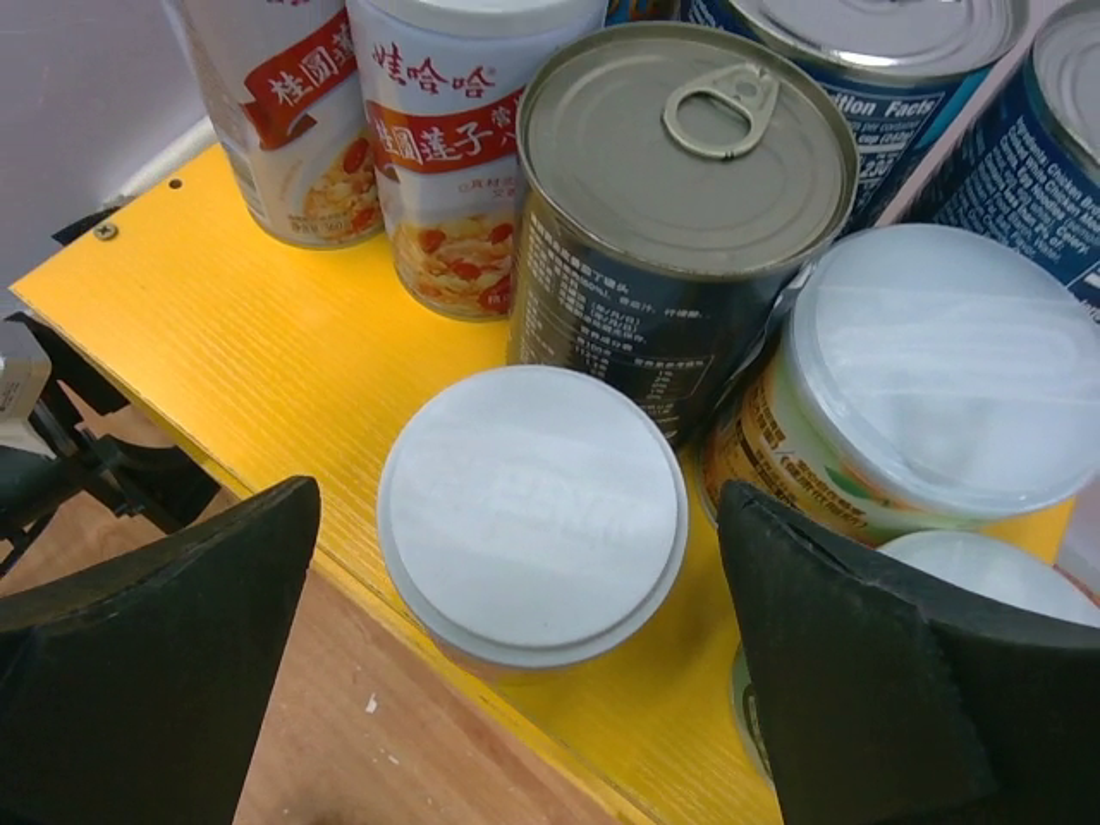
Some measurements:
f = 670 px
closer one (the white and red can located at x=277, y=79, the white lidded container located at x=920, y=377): white lidded container
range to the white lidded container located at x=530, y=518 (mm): 127
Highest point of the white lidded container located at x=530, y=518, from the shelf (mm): 87
